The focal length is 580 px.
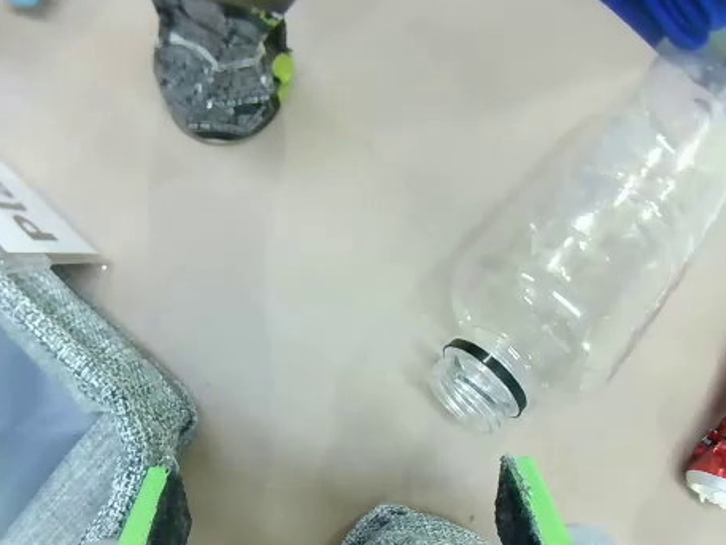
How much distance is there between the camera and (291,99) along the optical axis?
275 millimetres

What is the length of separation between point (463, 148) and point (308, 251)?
0.097 meters

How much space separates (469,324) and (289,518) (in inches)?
4.77

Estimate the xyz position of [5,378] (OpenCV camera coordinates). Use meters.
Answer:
(-0.151, 0.042, 0.208)

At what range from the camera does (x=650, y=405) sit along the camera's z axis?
0.924ft

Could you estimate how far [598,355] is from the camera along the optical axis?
0.920 feet

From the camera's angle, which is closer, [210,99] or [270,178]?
[210,99]

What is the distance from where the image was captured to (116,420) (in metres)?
0.137

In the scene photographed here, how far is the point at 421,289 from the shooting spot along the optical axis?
0.267 metres

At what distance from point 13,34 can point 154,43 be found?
0.272ft

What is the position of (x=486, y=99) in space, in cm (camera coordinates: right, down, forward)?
(6.7, -9.4, 29.9)

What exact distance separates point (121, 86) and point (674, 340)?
1.062 feet

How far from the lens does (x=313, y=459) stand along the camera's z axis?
0.240 meters

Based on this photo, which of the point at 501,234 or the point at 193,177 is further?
the point at 501,234

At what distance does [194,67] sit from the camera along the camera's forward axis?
209 mm

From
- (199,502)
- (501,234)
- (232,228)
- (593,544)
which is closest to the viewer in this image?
(593,544)

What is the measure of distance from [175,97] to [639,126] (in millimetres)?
264

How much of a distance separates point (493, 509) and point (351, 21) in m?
0.259

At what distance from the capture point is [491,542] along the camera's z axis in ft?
0.811

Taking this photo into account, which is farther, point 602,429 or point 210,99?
point 602,429

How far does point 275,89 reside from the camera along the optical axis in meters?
0.243

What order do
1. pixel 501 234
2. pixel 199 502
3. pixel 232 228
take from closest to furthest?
pixel 199 502 < pixel 232 228 < pixel 501 234

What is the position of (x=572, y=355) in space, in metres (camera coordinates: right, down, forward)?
(0.107, 0.040, 0.277)
